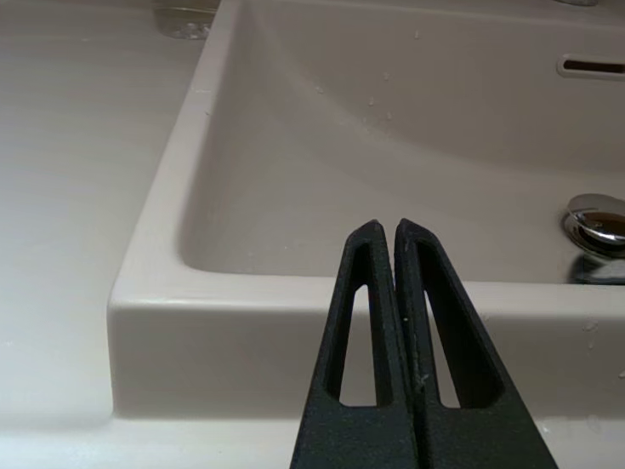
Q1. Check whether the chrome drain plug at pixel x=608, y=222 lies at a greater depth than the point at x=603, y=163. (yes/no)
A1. No

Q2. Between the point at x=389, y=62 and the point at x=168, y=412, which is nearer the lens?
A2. The point at x=168, y=412

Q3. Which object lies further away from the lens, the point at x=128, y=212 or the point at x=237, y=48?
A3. The point at x=237, y=48

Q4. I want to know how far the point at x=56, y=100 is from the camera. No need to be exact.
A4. Around 40cm

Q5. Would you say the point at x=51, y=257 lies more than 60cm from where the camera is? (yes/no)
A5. No

